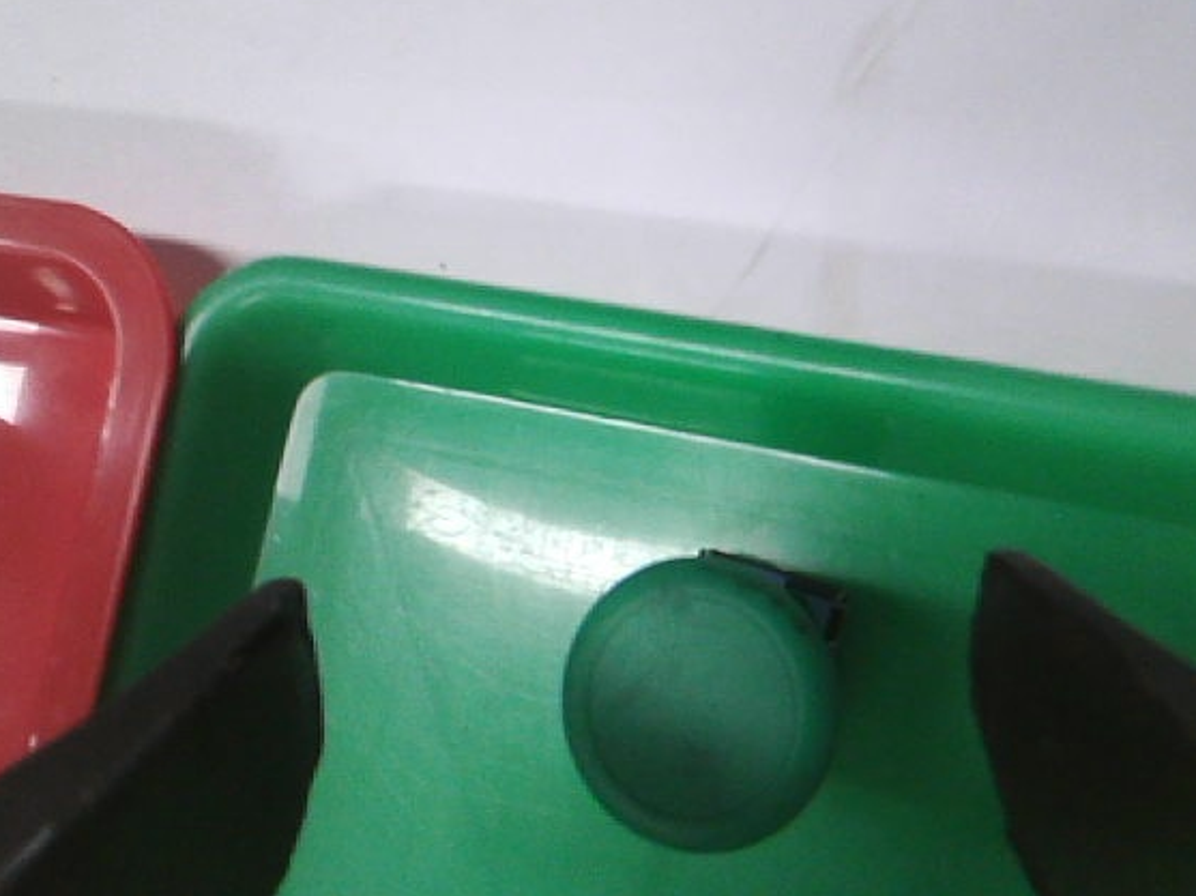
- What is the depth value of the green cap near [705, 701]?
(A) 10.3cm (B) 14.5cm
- B
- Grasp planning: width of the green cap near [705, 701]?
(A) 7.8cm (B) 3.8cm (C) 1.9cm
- B
